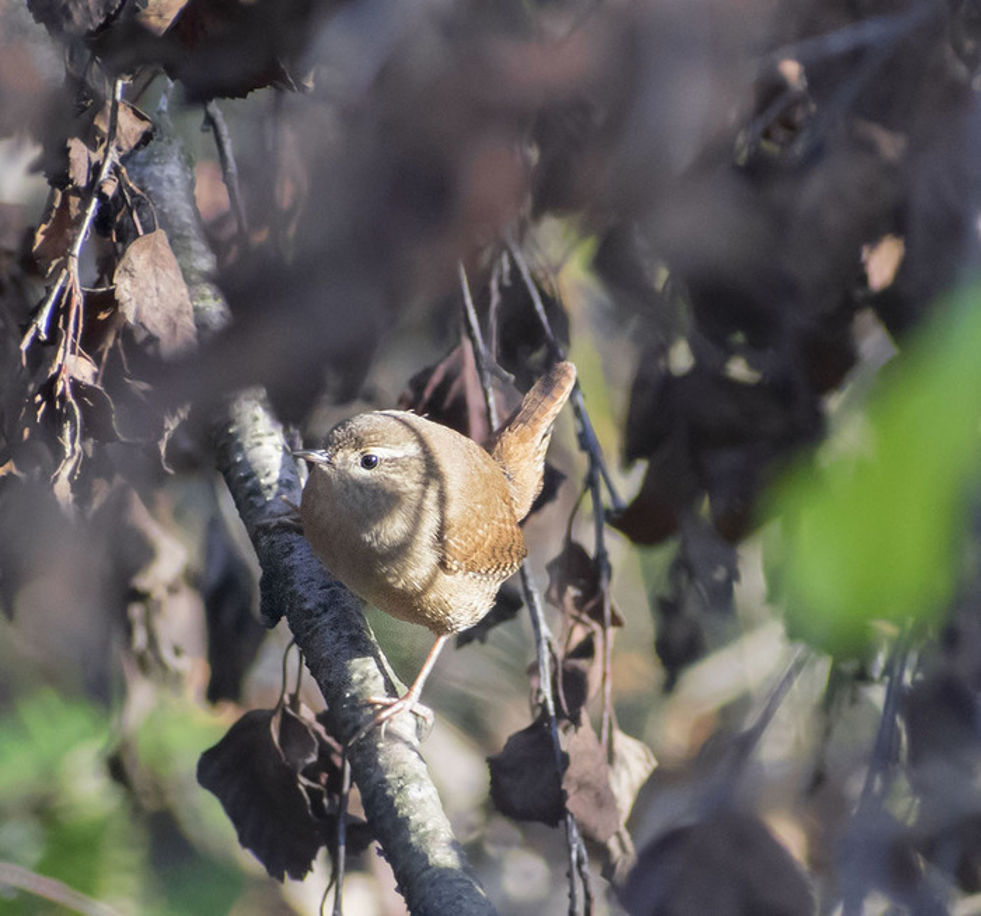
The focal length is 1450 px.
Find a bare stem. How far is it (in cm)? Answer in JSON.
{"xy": [578, 394], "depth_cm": 34.4}
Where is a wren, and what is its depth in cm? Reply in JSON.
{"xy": [429, 514], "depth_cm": 37.5}
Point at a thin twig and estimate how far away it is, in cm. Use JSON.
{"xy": [538, 623], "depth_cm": 31.8}
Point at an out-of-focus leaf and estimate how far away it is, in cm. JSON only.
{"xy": [718, 873], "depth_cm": 27.0}
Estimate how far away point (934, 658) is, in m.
0.297
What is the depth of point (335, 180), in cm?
21.5
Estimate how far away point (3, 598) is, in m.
0.307
